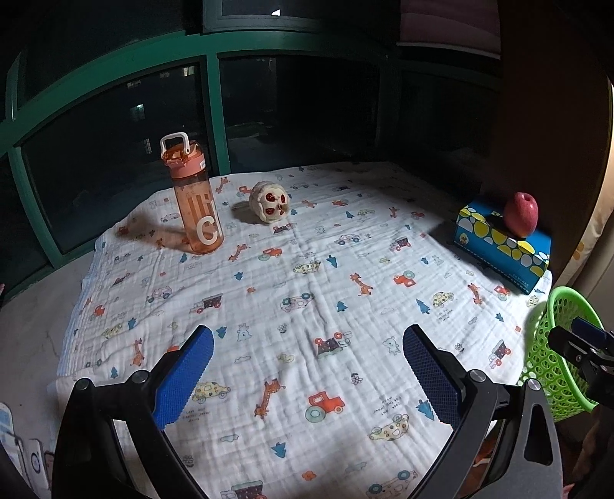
As the camera sees it, how much left or right, up or down, and forward or back does the small plush toy at pixel column 269, row 201 need to travel to get to the blue tissue box at pixel column 487, row 222? [cm] right by 43.1; down by 4.7; back by 11.2
Does the small plush toy exceed the width that fits between gripper fingers opened to 6cm? (Y/N) Y
